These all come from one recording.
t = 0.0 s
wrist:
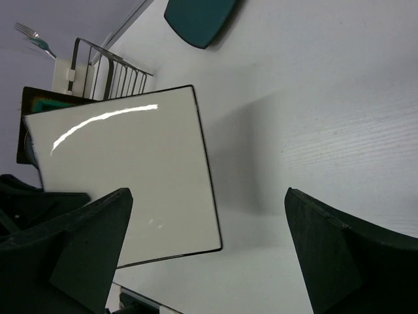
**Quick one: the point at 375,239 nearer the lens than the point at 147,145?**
yes

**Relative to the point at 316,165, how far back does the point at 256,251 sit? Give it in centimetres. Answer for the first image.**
6.6 centimetres

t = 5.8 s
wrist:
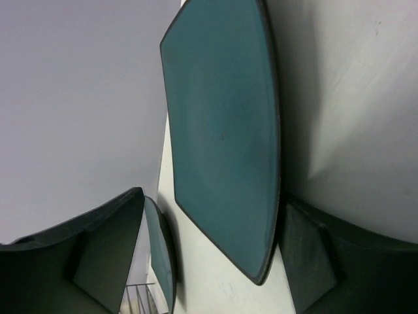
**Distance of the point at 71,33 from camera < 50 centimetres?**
yes

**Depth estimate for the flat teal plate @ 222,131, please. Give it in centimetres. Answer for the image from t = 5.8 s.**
15.8 centimetres

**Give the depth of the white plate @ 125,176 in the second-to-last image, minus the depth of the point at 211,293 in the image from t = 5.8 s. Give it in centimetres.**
4.4 centimetres

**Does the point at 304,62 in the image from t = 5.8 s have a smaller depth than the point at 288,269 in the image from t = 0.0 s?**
yes

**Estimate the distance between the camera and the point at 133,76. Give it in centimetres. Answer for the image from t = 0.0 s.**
65.6 centimetres

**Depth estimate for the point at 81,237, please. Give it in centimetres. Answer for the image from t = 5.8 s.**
7.8 centimetres

